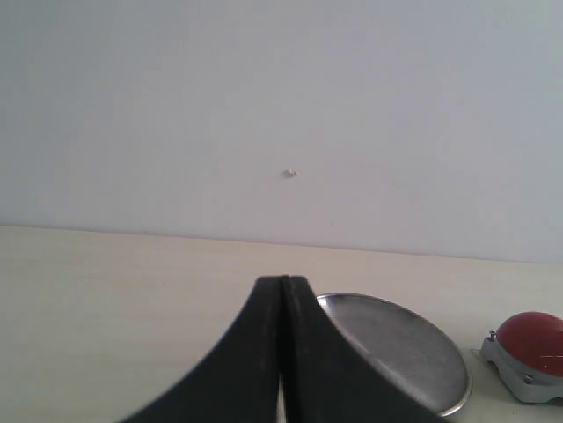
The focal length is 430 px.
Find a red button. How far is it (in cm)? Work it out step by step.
Location: (530, 335)
Edges: (530, 312), (530, 366)
Span in pixels = 366 − 312 = 54 px
Actual span ≈ 6.2 cm
Distance from the camera = focal length × actual span ÷ span in pixels = 430 × 6.2 ÷ 54 = 49.4 cm
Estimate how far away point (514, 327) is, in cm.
48.3
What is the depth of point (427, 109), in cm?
67.8
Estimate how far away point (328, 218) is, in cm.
72.5
